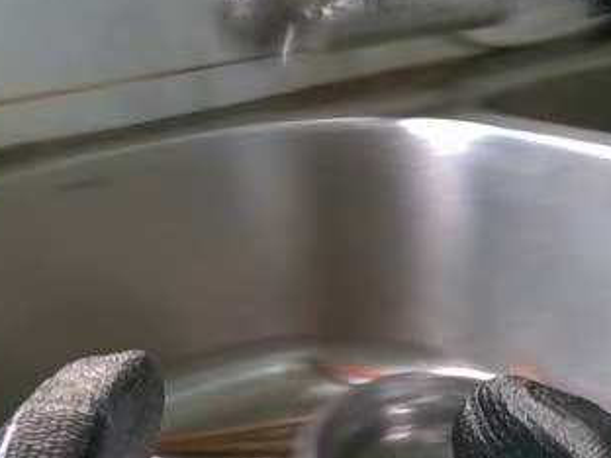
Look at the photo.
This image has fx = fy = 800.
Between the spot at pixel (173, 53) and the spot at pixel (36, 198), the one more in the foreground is the spot at pixel (36, 198).
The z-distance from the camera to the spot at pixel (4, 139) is 54 centimetres.
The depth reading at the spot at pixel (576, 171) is 46 centimetres.
